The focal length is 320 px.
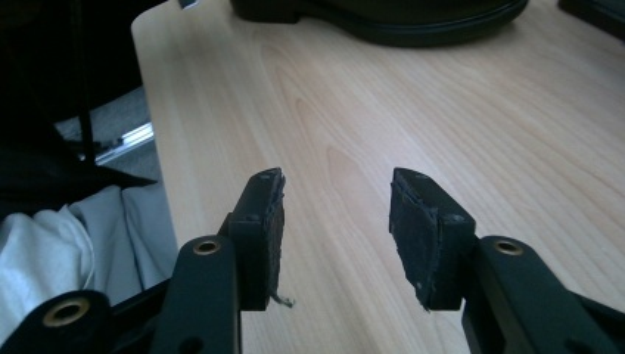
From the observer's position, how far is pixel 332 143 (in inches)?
9.42

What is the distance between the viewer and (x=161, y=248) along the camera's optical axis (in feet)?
0.80

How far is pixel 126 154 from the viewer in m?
1.14

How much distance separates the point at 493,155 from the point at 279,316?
0.17 meters

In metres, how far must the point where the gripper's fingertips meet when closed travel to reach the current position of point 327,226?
0.10

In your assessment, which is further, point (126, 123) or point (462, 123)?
point (126, 123)

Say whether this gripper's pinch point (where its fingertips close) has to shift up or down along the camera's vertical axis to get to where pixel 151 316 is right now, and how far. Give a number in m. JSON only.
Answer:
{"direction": "down", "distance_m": 0.021}

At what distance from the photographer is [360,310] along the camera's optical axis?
6.97 inches

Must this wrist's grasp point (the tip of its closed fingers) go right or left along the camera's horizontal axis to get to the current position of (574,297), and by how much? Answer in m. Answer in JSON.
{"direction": "right", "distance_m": 0.037}

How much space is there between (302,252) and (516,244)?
14.4cm

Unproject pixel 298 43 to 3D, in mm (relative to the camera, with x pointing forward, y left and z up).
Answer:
(307, 13, 128)

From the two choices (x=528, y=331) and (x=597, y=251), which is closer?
(x=528, y=331)

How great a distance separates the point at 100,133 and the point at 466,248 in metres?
1.41

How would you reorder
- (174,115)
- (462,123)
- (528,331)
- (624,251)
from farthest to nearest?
(174,115) > (462,123) > (624,251) > (528,331)

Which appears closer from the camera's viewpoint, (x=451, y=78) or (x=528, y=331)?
(x=528, y=331)

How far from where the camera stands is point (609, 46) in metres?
0.23

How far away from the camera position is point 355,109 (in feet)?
0.82

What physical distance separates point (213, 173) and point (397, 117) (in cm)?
14.6

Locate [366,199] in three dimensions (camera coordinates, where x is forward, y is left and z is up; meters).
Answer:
(0.211, -0.036, -0.015)

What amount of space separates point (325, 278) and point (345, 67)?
0.18 meters

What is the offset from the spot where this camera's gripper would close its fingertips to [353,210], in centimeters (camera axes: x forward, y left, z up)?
(9.7, -1.8, -1.5)

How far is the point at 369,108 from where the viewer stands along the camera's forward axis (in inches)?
9.82

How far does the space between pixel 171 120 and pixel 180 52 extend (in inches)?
3.86

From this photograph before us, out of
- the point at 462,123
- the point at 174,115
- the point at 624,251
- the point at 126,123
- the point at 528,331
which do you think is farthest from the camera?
the point at 126,123

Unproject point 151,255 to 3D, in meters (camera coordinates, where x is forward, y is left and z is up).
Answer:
(0.243, 0.122, -0.061)

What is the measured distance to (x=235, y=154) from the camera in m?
0.25

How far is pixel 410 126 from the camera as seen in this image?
234mm
